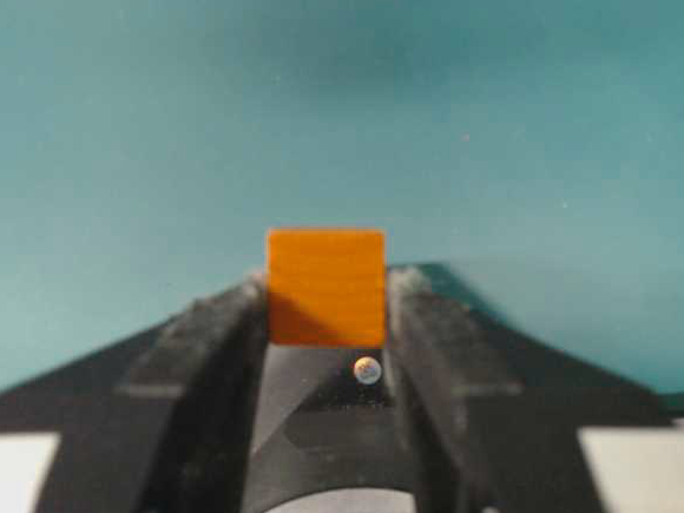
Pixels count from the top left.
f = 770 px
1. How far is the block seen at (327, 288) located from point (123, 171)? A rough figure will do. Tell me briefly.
Straight line: 0.19 metres.
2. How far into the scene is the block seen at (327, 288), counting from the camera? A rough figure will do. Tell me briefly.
About 0.15 metres.
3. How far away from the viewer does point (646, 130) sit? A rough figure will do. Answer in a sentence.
It's 0.31 metres away.
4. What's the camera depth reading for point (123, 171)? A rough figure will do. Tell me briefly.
About 0.31 metres from the camera.
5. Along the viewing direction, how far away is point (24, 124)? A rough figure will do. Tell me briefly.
0.31 metres or so.
